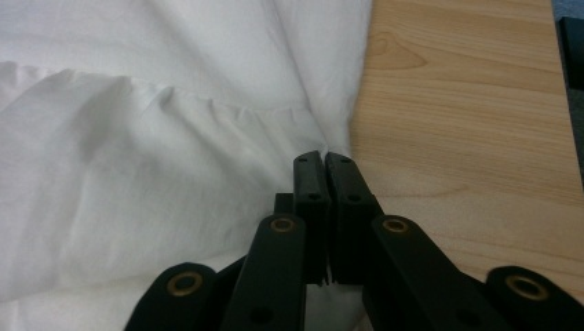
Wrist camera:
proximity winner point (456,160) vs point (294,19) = point (456,160)
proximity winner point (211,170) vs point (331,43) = point (211,170)
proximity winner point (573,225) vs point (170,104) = point (573,225)
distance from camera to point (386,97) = 131 mm
